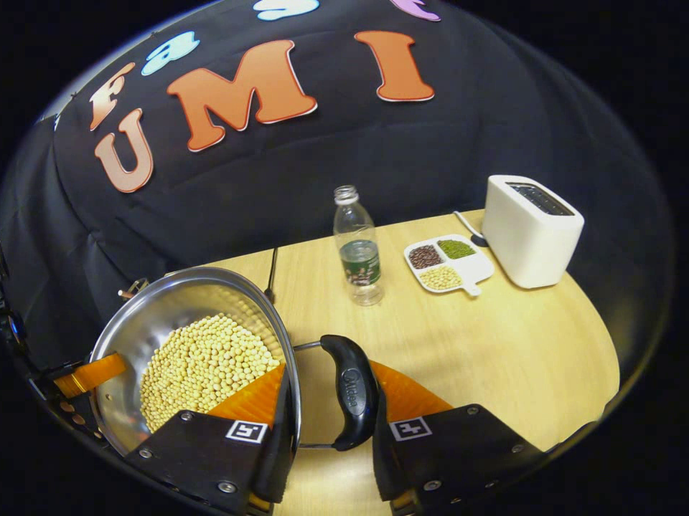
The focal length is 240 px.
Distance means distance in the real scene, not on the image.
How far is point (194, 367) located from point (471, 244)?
1.728ft

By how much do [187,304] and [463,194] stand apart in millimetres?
745

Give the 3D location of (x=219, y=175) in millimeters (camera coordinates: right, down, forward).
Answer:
(-330, -255, 516)

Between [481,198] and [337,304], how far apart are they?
0.604 m

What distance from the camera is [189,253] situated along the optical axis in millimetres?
654

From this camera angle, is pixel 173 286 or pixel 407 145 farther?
pixel 407 145

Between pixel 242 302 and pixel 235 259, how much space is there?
481 mm

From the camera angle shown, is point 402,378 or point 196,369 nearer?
point 402,378

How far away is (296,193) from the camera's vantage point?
1.949 ft

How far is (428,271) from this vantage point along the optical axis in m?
0.411

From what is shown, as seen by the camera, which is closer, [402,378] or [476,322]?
[402,378]

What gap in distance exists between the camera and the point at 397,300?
39.1cm

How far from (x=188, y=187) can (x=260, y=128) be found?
279 mm

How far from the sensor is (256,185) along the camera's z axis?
0.558m

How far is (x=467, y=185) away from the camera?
60.7cm

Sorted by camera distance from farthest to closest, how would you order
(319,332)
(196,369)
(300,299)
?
(300,299) → (319,332) → (196,369)

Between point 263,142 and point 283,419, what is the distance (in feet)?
1.990

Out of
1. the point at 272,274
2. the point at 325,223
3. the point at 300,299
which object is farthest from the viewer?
the point at 325,223

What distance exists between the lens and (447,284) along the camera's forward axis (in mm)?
372

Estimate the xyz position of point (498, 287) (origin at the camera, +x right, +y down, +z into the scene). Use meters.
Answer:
(0.282, 0.057, 0.349)

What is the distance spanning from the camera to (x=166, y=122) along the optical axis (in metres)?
0.367

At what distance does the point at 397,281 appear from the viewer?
1.407 ft

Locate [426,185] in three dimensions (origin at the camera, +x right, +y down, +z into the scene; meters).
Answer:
(0.240, -0.235, 0.606)
